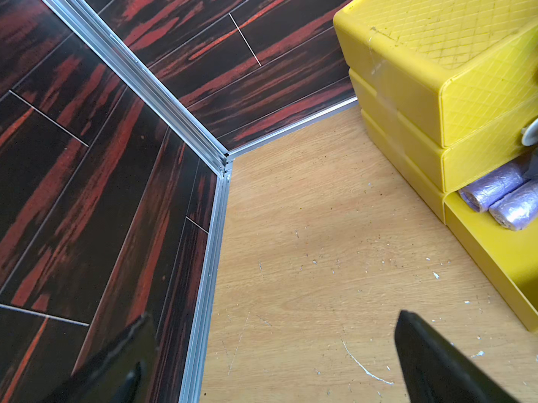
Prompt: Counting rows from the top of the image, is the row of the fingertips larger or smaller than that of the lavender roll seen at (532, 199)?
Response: larger

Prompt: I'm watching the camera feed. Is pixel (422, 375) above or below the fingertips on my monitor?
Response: below

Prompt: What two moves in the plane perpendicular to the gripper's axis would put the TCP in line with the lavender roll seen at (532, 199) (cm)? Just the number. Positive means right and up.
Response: [26.9, -4.6]

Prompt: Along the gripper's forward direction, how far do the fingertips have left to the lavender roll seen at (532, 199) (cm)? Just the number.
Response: 16.4

